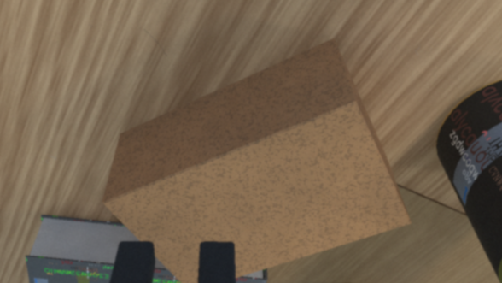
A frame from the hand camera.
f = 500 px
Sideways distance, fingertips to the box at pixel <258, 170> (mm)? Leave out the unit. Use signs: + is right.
+26
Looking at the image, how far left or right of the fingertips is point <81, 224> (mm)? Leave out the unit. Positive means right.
-79
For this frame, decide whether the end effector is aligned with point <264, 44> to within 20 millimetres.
no
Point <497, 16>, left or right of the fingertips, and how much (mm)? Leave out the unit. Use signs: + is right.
+139
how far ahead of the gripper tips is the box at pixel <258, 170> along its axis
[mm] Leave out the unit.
98
